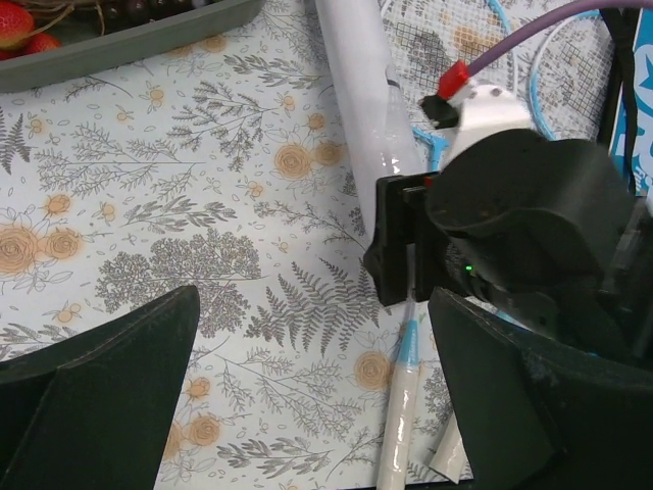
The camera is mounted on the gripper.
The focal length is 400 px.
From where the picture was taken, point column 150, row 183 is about 401 millimeters away.
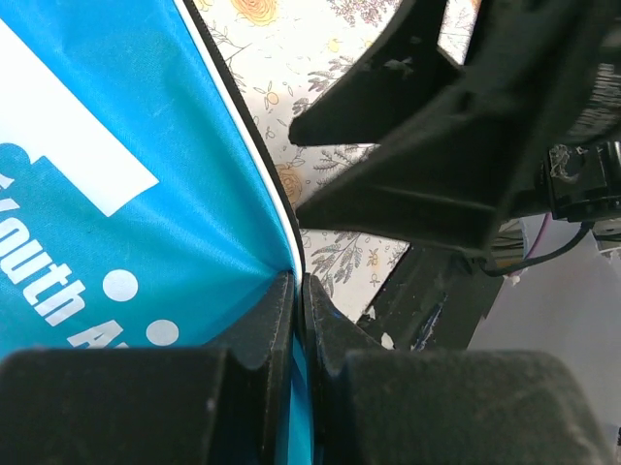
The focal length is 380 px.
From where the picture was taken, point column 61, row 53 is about 132 millimeters away.
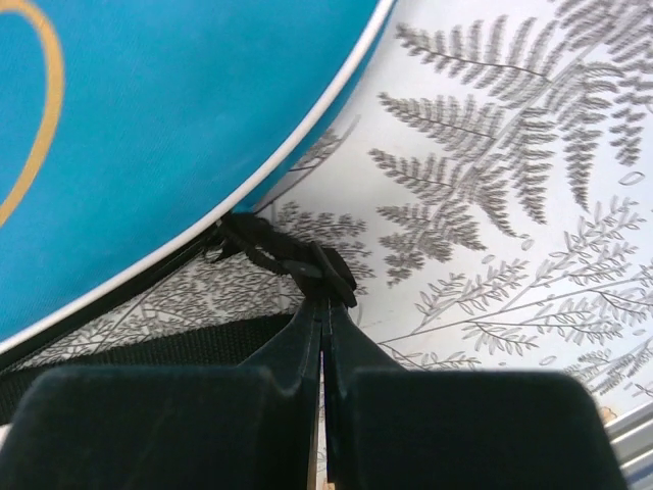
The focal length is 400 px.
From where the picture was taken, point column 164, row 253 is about 132 millimeters away.
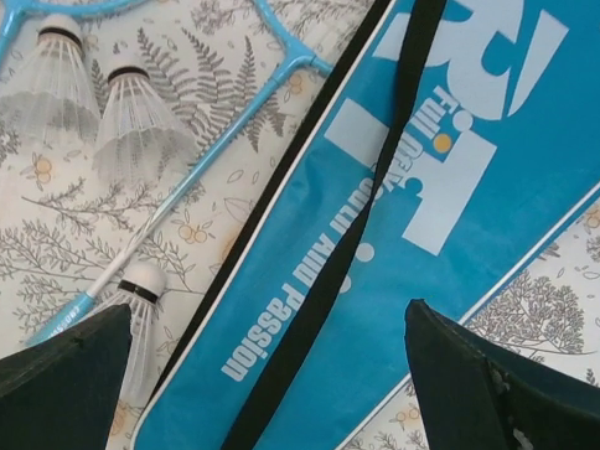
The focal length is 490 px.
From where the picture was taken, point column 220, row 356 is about 293 millimeters away.
